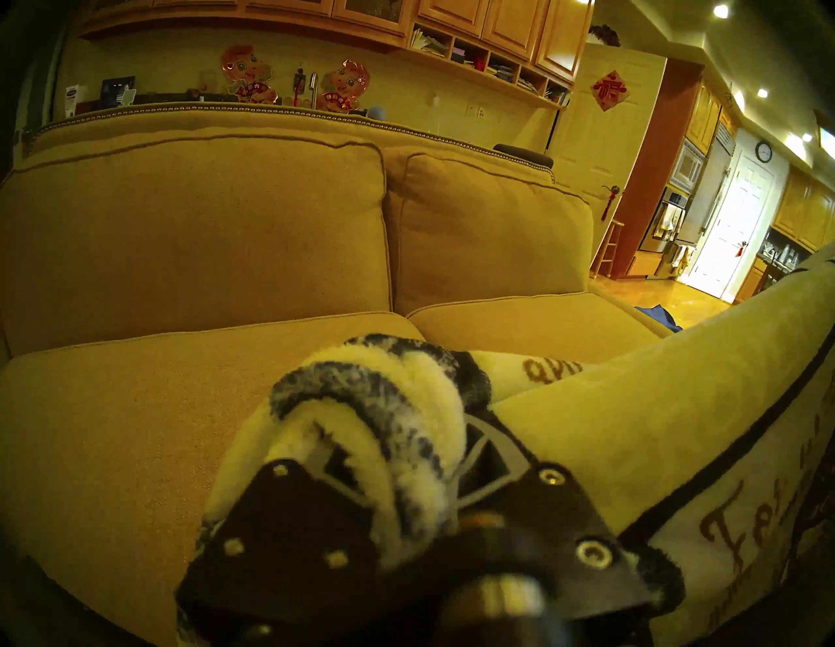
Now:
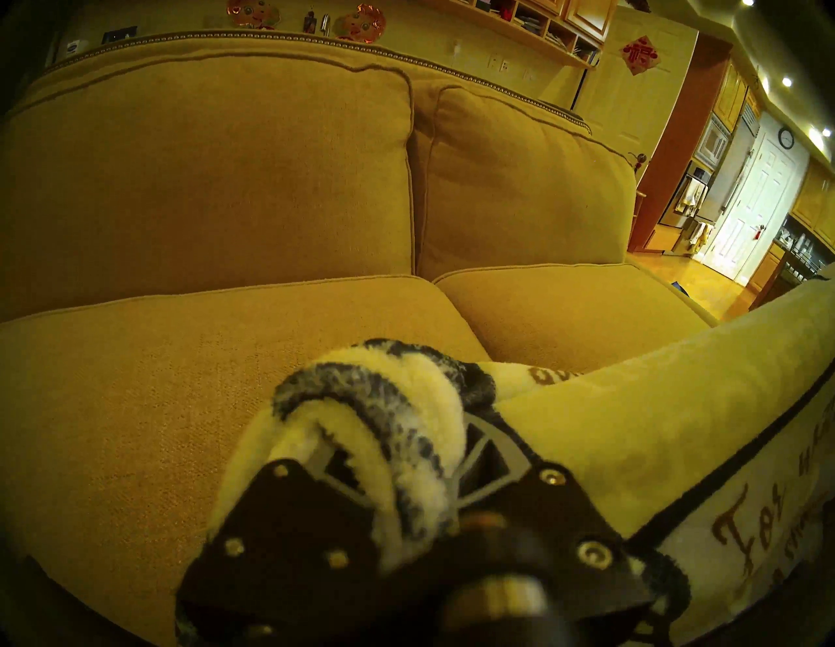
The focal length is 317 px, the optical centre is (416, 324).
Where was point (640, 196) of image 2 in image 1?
[618, 225]
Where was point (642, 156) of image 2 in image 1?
[615, 187]
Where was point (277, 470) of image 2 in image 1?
on the gripper
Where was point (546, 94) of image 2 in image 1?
[521, 137]
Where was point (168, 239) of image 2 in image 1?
[185, 288]
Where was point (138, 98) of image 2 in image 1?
[155, 170]
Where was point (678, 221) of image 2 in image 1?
[658, 246]
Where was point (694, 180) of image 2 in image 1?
[671, 206]
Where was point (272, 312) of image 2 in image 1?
[270, 345]
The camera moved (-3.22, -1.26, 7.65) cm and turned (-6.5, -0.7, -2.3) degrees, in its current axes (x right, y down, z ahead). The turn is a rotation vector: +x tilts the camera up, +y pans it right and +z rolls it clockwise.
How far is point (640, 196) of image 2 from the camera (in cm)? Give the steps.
Same point in image 1: (618, 225)
Lens distortion: too large to triangulate
Depth ≈ 276.1 cm
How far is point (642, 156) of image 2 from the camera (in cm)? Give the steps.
Same point in image 1: (615, 187)
Lens distortion: too large to triangulate
Depth ≈ 206.8 cm
